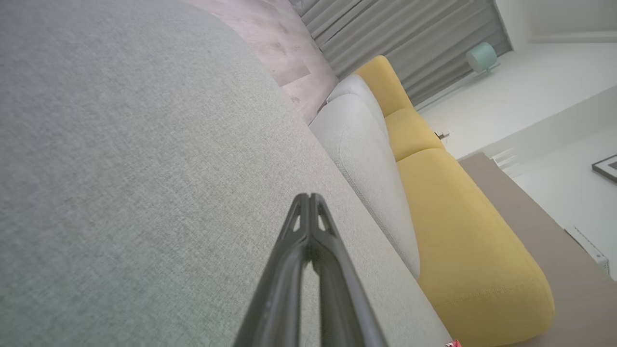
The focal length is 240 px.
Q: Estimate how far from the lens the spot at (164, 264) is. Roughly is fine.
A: 5 inches.
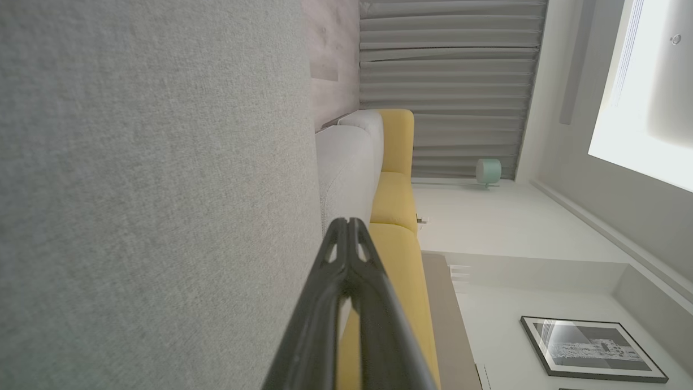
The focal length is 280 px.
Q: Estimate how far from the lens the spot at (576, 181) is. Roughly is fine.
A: 108 inches.
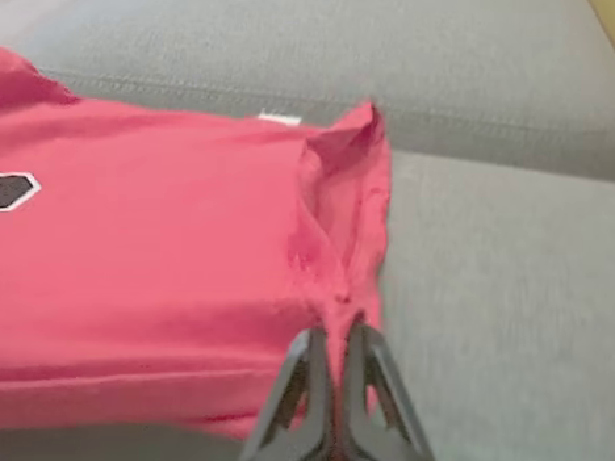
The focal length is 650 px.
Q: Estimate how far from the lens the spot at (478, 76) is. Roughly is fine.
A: 20 inches.
